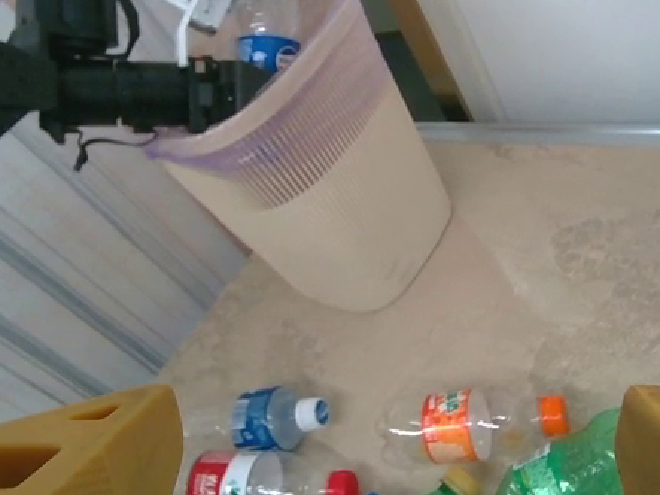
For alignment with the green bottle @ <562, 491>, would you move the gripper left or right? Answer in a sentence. Measured against the claw, the green bottle @ <562, 491> lies right.
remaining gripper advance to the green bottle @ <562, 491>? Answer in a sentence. The approach depth from the fingertips to the green bottle @ <562, 491> is about 8.0 inches.
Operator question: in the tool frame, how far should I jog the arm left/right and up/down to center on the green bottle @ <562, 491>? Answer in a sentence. In the gripper frame, pointing the fingers straight at the green bottle @ <562, 491> calls for a shift of 4.5 inches to the right and 11.4 inches down.
